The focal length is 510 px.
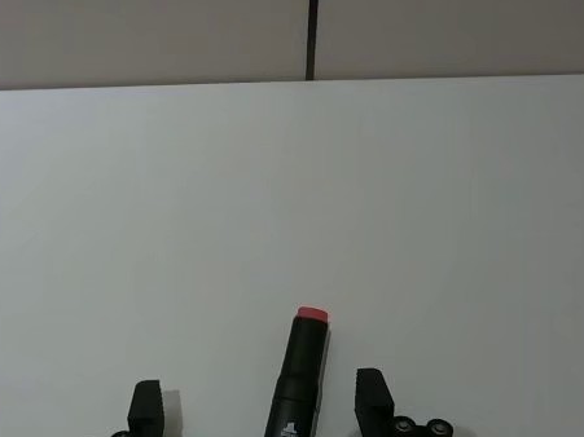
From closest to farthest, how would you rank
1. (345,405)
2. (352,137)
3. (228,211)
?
(345,405), (228,211), (352,137)

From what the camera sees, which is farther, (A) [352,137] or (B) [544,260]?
(A) [352,137]

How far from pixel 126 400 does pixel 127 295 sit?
0.147 ft

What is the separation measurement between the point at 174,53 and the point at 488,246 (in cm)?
18.4

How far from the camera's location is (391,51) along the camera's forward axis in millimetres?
273

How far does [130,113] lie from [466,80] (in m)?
0.179

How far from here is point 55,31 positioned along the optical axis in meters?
0.259

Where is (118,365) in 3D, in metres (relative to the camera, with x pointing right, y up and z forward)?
(-0.071, -0.060, 0.200)

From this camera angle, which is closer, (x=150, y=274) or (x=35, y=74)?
(x=150, y=274)

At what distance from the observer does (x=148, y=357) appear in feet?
0.661

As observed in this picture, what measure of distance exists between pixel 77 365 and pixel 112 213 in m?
0.073

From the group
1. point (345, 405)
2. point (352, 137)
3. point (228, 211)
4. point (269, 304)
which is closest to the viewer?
point (345, 405)

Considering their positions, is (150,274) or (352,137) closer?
(150,274)

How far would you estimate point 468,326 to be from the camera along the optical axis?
0.686 ft

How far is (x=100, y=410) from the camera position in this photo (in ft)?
0.624

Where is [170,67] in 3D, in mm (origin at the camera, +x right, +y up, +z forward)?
(-67, 83, 279)

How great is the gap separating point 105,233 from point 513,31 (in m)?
0.223

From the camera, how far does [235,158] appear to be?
253 mm

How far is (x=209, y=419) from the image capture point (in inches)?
7.44

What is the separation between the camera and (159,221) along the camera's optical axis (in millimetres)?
234

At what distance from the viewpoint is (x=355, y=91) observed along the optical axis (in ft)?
0.903

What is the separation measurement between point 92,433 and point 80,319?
0.048m

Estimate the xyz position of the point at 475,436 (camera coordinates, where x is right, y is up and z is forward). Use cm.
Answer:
(6.6, -7.9, 18.7)
